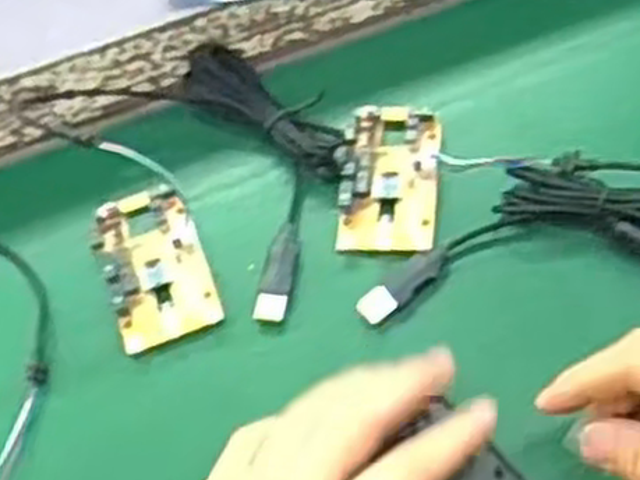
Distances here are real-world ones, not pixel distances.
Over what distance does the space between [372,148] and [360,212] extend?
0.04 metres

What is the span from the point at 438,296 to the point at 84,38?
250 millimetres

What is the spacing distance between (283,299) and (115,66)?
0.576 ft

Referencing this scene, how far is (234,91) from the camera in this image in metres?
0.54

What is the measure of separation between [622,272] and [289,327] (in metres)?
0.15

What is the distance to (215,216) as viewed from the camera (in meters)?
0.51

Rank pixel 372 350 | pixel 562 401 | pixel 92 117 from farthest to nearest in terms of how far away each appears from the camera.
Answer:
pixel 92 117 → pixel 372 350 → pixel 562 401

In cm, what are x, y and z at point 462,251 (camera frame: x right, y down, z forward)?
(6.7, 0.6, 48.6)

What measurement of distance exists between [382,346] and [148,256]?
0.12 metres

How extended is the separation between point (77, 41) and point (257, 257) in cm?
18.0

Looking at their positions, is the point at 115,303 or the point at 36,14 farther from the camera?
the point at 36,14

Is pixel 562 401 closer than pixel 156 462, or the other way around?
pixel 562 401

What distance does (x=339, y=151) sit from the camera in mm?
508

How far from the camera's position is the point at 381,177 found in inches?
19.68

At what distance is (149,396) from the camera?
471 millimetres

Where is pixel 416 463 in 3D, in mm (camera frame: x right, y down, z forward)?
(36, 82, 389)

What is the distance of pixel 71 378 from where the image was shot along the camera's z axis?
0.48 metres

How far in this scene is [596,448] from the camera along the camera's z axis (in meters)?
0.38

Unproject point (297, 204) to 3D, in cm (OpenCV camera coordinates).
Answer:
(-1.0, -1.7, 50.5)

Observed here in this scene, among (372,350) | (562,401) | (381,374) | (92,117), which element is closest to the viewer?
(562,401)

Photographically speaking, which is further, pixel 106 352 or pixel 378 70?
pixel 378 70

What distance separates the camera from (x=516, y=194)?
49.0 cm

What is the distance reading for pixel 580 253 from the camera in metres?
0.48
